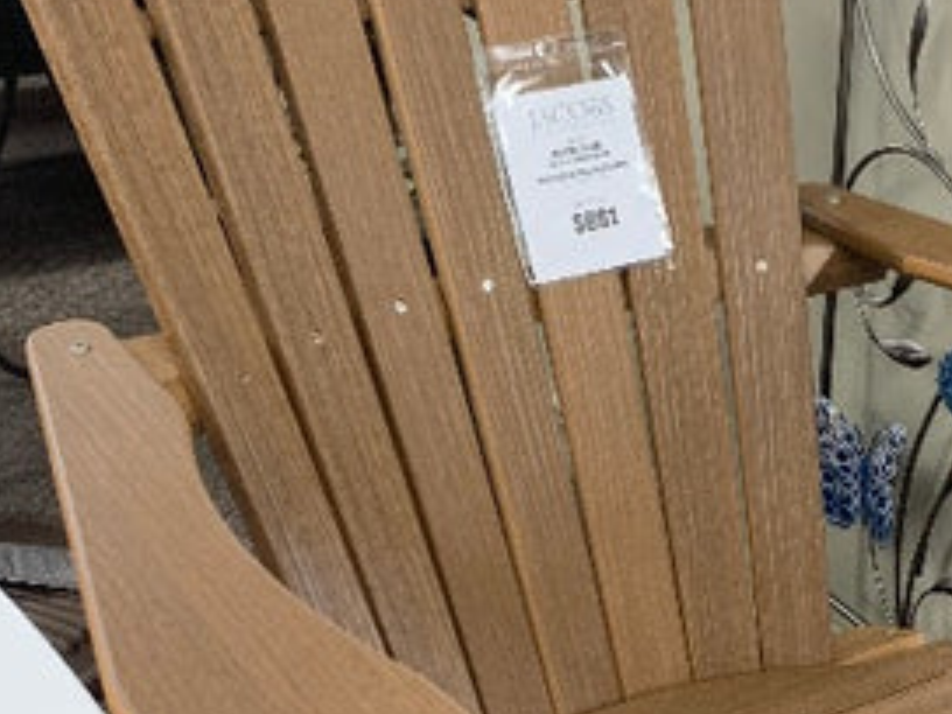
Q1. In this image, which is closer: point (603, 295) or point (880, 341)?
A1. point (603, 295)

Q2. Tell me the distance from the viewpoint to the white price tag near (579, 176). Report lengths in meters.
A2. 1.67 metres

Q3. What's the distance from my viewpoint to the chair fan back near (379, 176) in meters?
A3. 1.62 metres

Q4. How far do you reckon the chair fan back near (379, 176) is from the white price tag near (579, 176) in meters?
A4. 0.14 metres

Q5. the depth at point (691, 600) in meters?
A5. 1.76 metres

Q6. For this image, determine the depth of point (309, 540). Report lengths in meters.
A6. 1.60 metres

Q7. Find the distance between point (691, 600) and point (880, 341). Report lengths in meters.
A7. 0.44 metres

